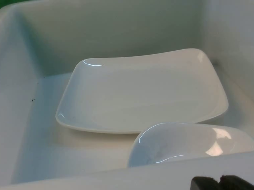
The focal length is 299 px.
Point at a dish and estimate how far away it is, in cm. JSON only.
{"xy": [190, 140], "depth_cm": 35.5}
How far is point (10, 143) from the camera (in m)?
0.38
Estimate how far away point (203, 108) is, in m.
0.43
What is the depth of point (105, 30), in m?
0.55
